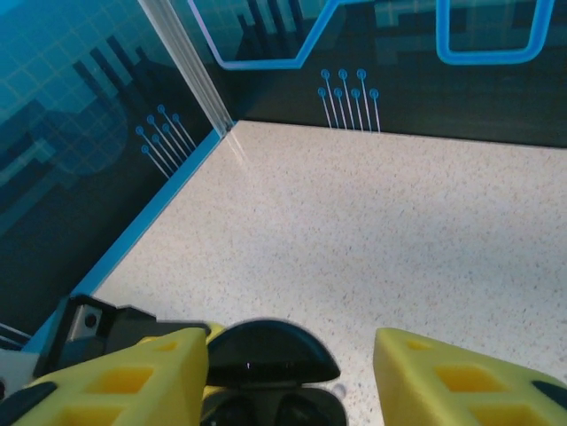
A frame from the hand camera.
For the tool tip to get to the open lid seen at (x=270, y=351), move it 0.6 cm left, 1.0 cm down and 0.7 cm forward.
